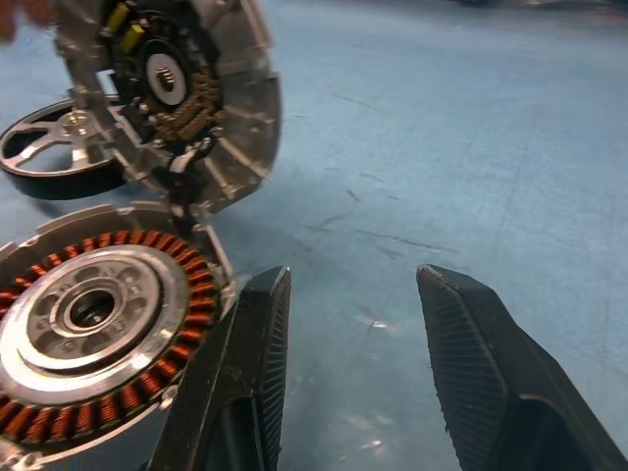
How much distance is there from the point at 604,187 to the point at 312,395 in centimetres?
18.7

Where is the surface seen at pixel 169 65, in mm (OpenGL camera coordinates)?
(-43, 53, -120)

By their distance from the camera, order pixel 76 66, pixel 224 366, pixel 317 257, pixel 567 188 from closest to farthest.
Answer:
pixel 224 366 → pixel 76 66 → pixel 317 257 → pixel 567 188

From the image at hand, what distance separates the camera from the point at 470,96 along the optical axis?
27.4cm

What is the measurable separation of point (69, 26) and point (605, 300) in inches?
8.80

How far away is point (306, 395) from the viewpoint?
136 mm

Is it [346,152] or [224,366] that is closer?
[224,366]

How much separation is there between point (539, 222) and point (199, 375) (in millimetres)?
183

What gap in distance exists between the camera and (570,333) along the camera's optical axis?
14.8 centimetres

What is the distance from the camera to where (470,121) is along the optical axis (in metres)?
0.253

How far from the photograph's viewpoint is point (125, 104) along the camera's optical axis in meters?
0.140

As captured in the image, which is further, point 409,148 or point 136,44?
point 409,148

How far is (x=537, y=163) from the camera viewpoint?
8.61 inches

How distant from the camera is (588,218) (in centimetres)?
18.8

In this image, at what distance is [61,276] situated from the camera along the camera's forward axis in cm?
14.1

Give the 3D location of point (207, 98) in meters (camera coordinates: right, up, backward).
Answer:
(-0.031, 0.042, -0.119)
